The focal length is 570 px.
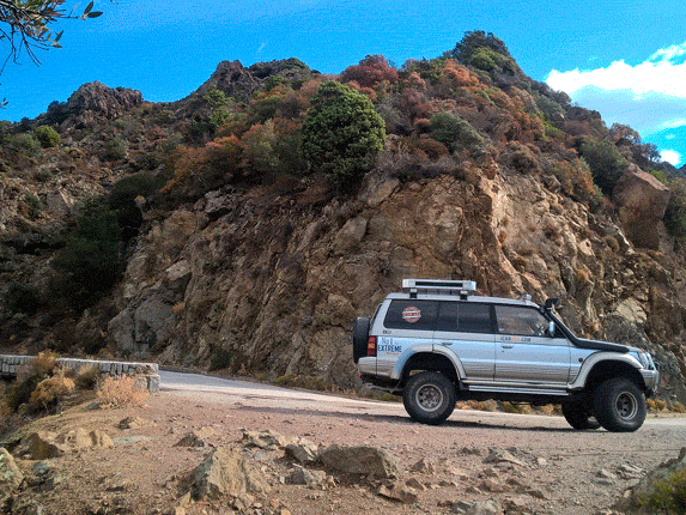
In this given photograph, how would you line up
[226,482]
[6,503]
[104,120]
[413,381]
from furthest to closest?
[104,120] > [413,381] > [6,503] > [226,482]

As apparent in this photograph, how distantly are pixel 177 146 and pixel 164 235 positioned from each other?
10.1 meters

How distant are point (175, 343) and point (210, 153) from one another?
40.1 feet

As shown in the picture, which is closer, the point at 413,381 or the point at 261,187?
the point at 413,381

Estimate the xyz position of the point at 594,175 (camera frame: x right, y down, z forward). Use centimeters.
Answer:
(1395, -456, 3179)

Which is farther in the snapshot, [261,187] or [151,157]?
[151,157]

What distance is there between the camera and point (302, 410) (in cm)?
1075

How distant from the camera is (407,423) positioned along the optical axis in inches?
381

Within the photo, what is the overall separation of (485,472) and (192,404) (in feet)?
21.4

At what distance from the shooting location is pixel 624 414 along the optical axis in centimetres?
985

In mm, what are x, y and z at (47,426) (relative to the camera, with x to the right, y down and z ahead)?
(-4696, 2688, 8906)

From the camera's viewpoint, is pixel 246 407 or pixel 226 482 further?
pixel 246 407

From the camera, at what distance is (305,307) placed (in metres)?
22.4

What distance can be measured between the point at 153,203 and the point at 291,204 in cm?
1475

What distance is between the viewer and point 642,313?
26760 millimetres

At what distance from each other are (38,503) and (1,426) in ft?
25.7

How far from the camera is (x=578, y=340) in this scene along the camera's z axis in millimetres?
9929

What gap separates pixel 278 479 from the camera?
18.1ft

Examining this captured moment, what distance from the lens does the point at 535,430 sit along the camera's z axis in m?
9.77

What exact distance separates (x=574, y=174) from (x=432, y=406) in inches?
888

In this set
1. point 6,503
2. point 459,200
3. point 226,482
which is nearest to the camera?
point 226,482

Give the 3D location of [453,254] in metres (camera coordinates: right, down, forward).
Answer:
(4.19, -0.12, 21.72)

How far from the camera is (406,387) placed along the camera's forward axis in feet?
32.4
